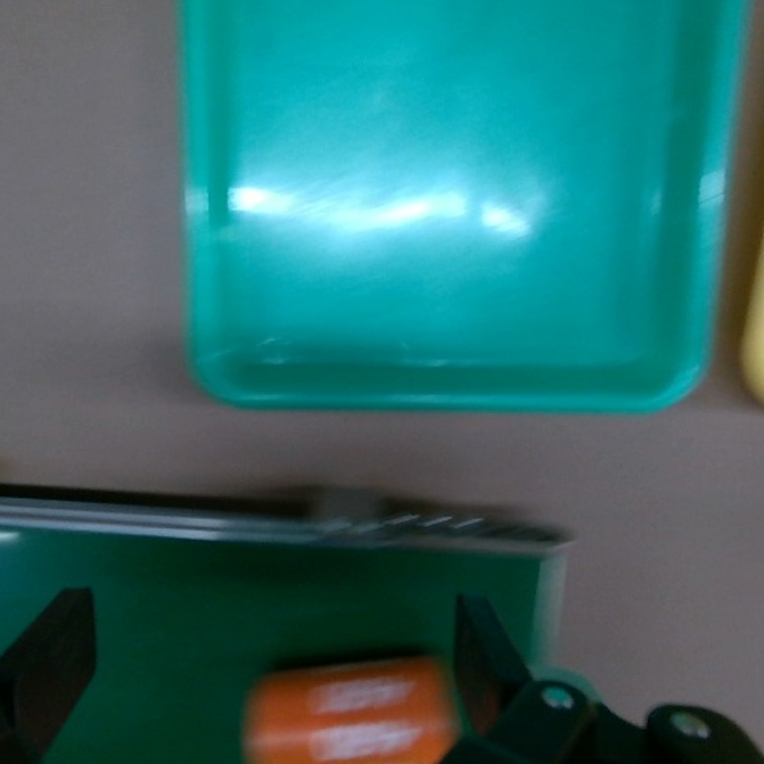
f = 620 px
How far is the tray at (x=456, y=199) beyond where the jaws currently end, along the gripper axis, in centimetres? 16.2 centimetres
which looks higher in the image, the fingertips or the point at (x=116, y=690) the fingertips
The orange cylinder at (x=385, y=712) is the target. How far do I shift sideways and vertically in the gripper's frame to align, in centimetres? 4.0 centimetres right, 9.6 centimetres down
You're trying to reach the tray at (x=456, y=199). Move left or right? right
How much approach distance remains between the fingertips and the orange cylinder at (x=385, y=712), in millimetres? 95 millimetres
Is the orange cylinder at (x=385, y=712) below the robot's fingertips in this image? yes
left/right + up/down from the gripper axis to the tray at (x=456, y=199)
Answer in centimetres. 8.0 centimetres right, 13.5 centimetres up
